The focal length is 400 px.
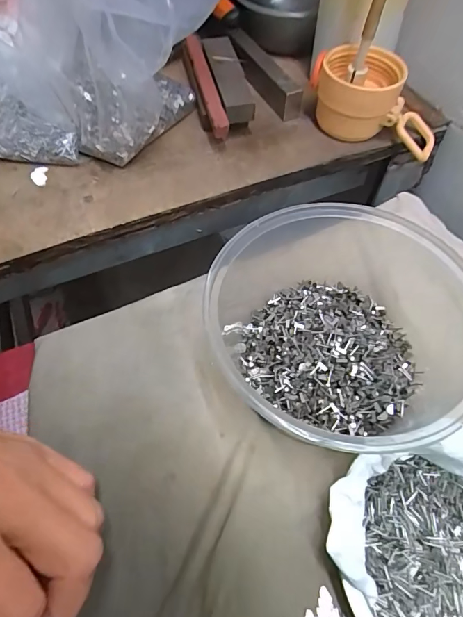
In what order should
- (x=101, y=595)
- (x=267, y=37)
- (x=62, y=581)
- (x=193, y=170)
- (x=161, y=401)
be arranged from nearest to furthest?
(x=62, y=581)
(x=101, y=595)
(x=161, y=401)
(x=193, y=170)
(x=267, y=37)

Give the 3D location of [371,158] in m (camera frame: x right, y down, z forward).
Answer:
(0.118, -0.126, 0.340)

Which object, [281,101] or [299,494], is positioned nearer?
[299,494]

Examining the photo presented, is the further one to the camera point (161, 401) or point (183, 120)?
point (183, 120)

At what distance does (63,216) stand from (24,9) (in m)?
0.164

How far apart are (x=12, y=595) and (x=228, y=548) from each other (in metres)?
0.098

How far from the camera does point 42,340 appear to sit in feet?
0.915

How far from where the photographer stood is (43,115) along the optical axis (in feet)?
1.045

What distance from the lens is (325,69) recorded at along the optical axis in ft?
1.023

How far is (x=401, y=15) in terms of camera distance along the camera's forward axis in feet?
1.056

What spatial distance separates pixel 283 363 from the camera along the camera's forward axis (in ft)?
0.798

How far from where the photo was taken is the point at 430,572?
0.195 meters

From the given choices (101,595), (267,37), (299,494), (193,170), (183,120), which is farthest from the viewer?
(267,37)

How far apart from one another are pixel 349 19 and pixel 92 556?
0.426 meters

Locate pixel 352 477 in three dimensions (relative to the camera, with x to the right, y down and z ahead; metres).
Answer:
(0.060, 0.084, 0.201)

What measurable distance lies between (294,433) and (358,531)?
6.0 cm

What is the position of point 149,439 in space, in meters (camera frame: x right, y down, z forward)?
(-0.047, 0.076, 0.233)

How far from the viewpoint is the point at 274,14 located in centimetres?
36.6

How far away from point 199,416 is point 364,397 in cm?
9.6

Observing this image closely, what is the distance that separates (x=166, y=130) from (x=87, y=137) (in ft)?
0.224

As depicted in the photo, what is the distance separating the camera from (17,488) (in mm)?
160

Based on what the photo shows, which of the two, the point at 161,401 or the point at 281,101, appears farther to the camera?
the point at 281,101

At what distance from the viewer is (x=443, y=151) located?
0.362m
